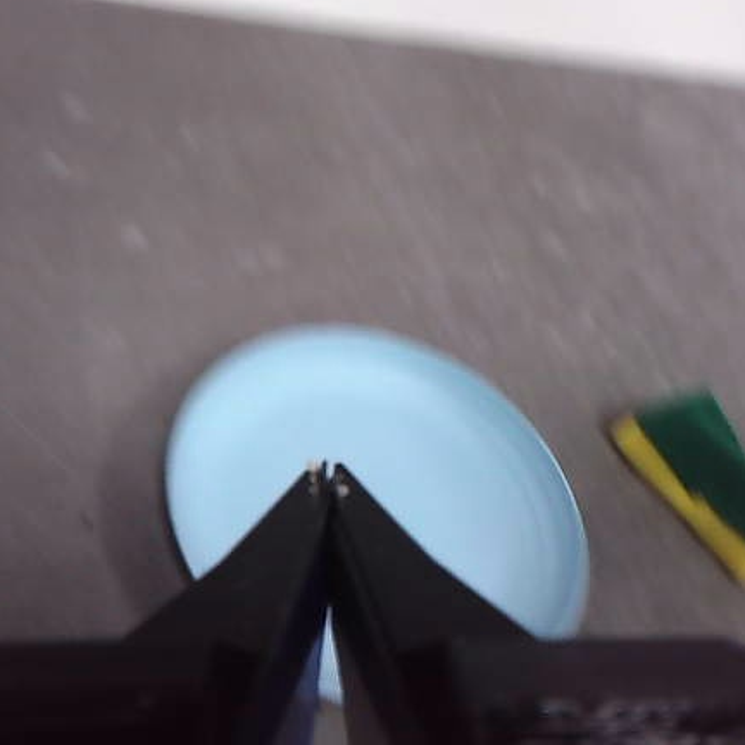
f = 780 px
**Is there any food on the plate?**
No, none is visible.

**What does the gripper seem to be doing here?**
Reaching over a plate, perhaps to pick it up or wash it

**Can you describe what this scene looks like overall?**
A dark gripper reaches in from the bottom of the photo over a light blue plate on a grey-brown surface. A green and yellow sponge lies to the right, partly cut off by the edge of the photo. The picture is somewhat blurry, and a pale strip runs along the top.

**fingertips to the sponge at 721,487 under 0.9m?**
Yes.

